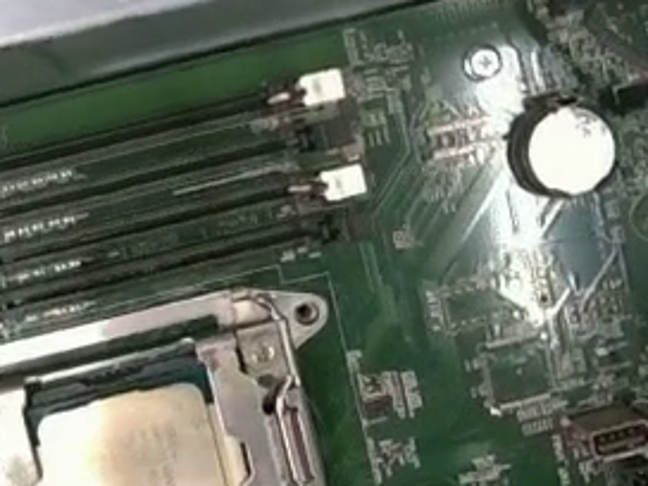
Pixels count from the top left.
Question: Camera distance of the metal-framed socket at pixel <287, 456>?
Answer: ~222 mm

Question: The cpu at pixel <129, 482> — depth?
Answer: ~214 mm

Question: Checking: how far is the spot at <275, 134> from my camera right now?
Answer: ~216 mm

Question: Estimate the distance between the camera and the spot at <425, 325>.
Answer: ~231 mm

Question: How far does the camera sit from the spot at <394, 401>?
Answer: ~231 mm

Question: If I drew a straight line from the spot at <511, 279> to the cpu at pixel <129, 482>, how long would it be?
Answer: ~101 mm

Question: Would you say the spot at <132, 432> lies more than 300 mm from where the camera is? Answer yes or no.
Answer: No

